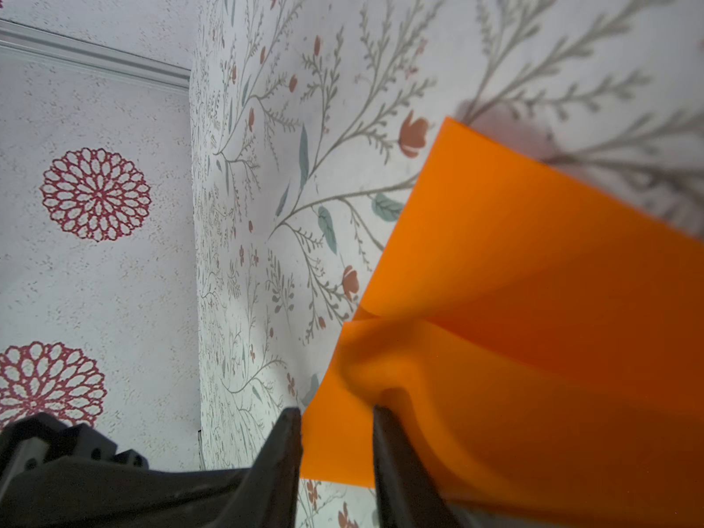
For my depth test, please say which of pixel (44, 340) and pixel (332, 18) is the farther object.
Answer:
Pixel (44, 340).
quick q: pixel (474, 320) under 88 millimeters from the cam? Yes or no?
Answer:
Yes.
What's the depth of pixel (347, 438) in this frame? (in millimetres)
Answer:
113 millimeters.
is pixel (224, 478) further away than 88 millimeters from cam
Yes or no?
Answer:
Yes.
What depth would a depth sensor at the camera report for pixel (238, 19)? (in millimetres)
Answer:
235 millimeters.
